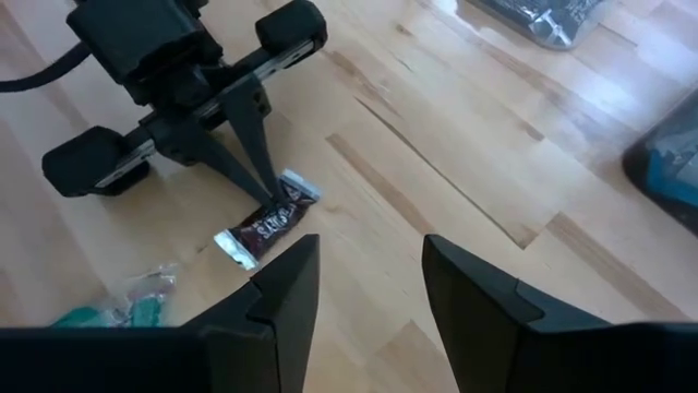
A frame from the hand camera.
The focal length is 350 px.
| camera depth of point 623,50 | 31.2 cm. |
| closer one (the bar at 267,223, point 357,114) | The bar at 267,223. |
| point 61,263 depth from viewpoint | 23.0 cm. |
| point 221,360 depth from viewpoint | 4.1 cm. |
| farther target (point 50,222, point 417,35) | Point 417,35. |
| the bar at 267,223 ↔ point 221,360 distance | 20.2 cm. |
| point 314,103 depth | 28.6 cm. |
